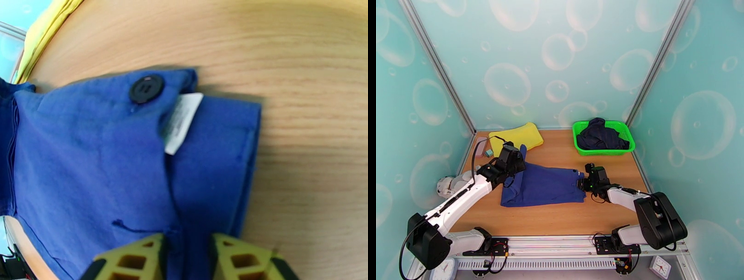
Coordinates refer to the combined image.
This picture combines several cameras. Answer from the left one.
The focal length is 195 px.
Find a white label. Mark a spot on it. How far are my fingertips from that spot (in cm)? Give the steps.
Where the fingertips would meet: pixel (193, 241), depth ~ 9.0 cm
White label: pixel (182, 121), depth ~ 9.5 cm
Ahead = object depth - fingertip depth = 9.5 - 9.0 = 0.5 cm
Right of the fingertips ~ -0.6 cm
Down from the fingertips ~ -6.0 cm
Total distance = sqrt(ahead**2 + right**2 + down**2) = sqrt(0.5**2 + (-0.6)**2 + (-6.0)**2) = 6.1 cm
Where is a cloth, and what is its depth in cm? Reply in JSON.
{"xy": [92, 161], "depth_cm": 11.4}
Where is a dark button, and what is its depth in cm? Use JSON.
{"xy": [145, 89], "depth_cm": 10.2}
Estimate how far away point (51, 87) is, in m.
0.206
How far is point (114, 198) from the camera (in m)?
0.107
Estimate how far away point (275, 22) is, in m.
0.093
